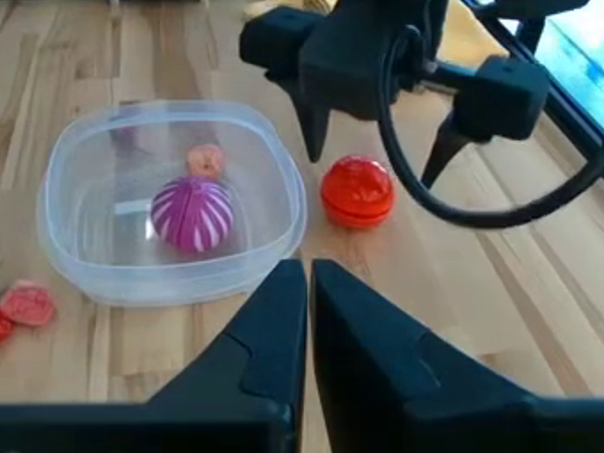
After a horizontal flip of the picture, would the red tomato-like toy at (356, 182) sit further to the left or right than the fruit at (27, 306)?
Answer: left
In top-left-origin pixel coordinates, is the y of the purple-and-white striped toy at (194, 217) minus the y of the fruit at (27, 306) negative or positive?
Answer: negative
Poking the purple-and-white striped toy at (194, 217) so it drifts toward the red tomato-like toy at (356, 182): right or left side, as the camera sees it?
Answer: left
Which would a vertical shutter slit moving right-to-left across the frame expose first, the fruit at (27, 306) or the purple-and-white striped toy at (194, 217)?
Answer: the purple-and-white striped toy
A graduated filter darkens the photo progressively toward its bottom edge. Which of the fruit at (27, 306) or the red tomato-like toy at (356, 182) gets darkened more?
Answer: the fruit
